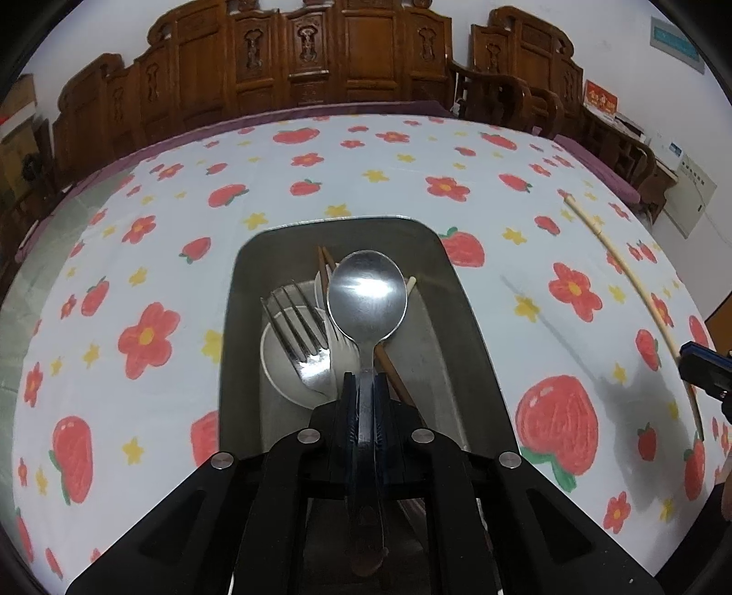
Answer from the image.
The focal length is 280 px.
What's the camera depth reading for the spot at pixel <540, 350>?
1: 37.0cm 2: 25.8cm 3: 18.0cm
3
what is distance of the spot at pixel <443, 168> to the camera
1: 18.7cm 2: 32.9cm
2
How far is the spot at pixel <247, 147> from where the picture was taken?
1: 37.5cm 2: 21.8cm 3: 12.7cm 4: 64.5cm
1
